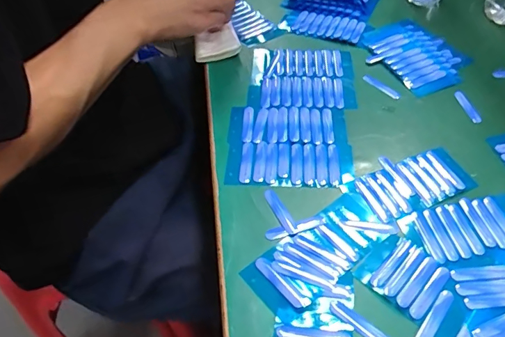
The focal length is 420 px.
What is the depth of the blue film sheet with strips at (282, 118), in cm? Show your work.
Edges: (290, 49), (290, 186)
Actual span ≈ 14.7 cm
Span in pixels = 186 - 49 = 137 px
Distance from the camera = focal length · actual span / span in pixels = 420 · 14.7 / 137 = 45.1 cm
